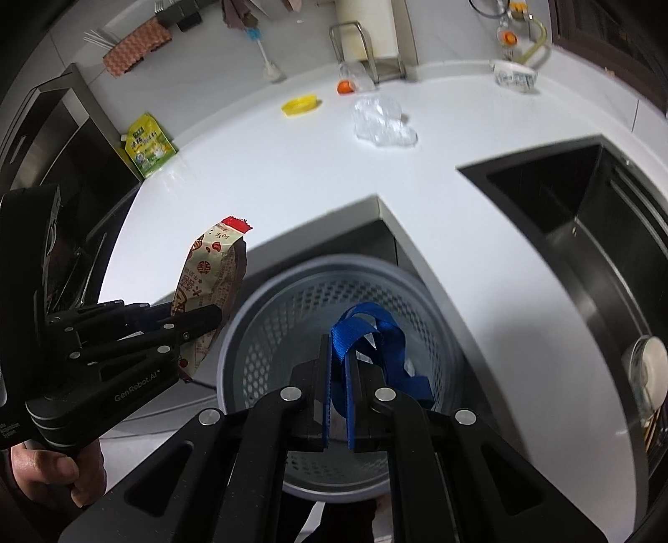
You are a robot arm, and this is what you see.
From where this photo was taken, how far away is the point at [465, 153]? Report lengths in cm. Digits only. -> 25.0
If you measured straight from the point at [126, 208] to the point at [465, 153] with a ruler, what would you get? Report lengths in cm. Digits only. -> 76.0
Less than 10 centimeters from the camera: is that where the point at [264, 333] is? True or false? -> false
